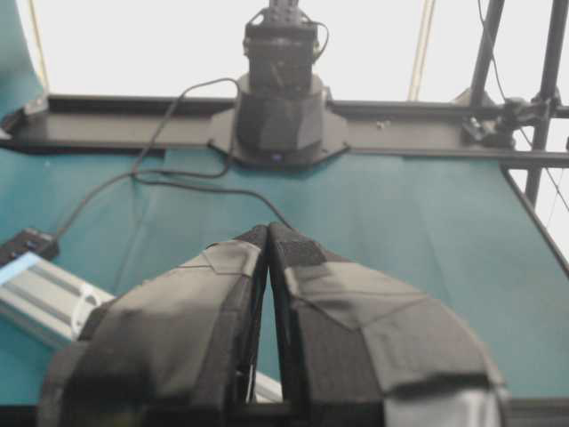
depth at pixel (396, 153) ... 0.798 m
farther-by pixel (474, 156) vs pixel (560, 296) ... 0.232 m
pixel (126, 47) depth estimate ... 1.285 m
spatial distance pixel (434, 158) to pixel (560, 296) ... 0.283 m
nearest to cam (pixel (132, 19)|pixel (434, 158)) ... pixel (434, 158)
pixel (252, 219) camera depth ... 0.663 m
